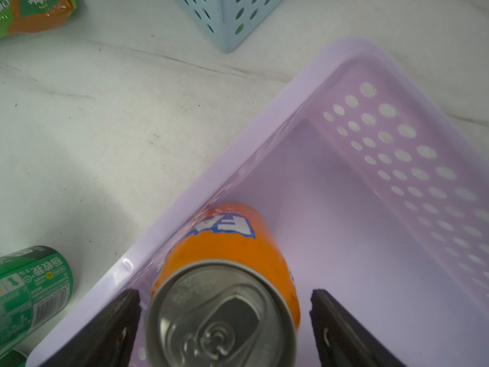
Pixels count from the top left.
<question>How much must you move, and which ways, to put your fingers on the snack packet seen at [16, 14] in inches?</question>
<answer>7.0 inches to the left, 5.1 inches up, 5.9 inches forward</answer>
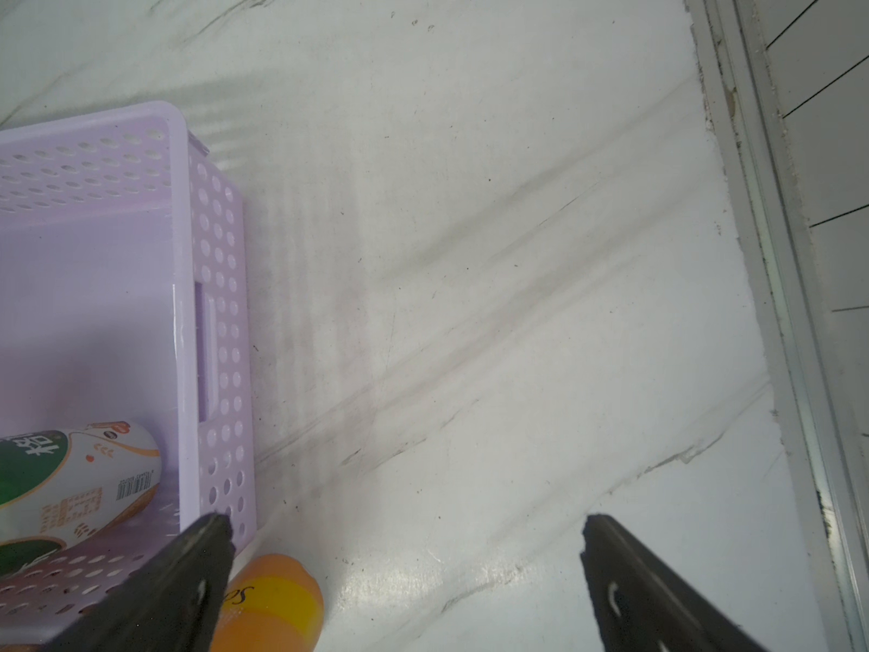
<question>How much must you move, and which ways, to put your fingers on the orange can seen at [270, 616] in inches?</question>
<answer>2.9 inches to the left, 5.1 inches down, 1.8 inches forward</answer>
